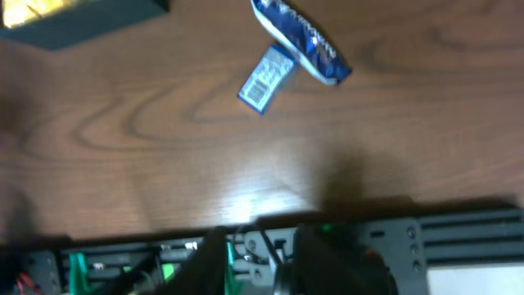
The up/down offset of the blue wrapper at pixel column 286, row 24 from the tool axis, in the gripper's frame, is 7 cm up.
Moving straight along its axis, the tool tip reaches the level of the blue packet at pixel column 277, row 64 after 25 cm.
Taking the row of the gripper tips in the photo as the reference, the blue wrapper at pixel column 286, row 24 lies above it.
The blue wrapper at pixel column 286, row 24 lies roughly 27 cm from the fingertips.
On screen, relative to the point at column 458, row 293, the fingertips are higher.
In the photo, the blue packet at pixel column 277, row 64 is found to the right of the gripper.
